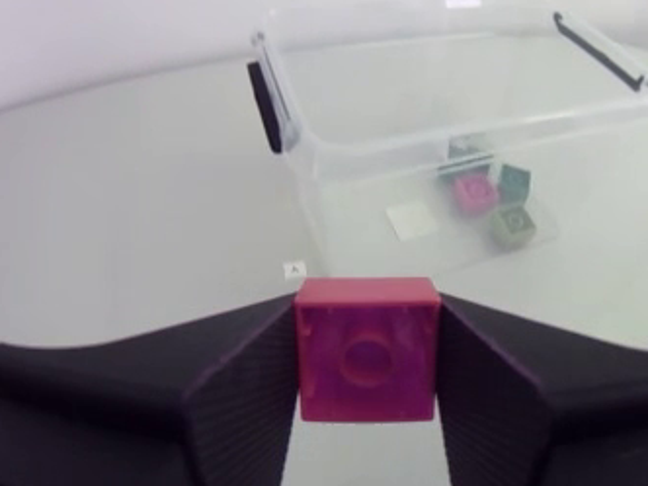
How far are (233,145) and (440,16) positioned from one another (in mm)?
258

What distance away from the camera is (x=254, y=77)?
27.6 centimetres

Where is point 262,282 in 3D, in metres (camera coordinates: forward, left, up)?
(0.363, 0.051, -0.033)

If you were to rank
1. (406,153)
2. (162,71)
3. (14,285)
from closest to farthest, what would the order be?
(406,153) < (14,285) < (162,71)

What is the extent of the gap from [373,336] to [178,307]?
288mm

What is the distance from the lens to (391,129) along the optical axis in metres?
0.408

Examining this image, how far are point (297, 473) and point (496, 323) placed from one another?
246mm

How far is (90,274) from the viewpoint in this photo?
36.8cm

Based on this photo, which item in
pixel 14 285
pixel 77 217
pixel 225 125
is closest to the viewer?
pixel 14 285

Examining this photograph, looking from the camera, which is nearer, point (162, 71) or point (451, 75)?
point (451, 75)

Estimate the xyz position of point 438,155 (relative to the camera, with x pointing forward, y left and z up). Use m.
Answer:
(0.207, -0.056, 0.042)

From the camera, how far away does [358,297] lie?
94 millimetres

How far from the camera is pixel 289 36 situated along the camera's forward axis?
0.312m

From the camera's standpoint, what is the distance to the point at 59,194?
0.431 m

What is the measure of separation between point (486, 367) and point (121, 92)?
621 millimetres

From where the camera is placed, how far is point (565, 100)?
34.6cm

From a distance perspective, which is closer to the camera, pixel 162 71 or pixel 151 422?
pixel 151 422

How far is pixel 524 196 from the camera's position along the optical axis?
28.7cm

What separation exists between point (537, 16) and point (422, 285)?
0.373 m

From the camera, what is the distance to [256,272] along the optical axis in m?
0.370

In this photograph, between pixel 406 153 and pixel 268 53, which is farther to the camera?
pixel 268 53

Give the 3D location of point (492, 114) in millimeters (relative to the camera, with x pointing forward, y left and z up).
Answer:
(426, -177, 133)

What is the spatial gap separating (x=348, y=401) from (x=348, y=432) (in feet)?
0.690
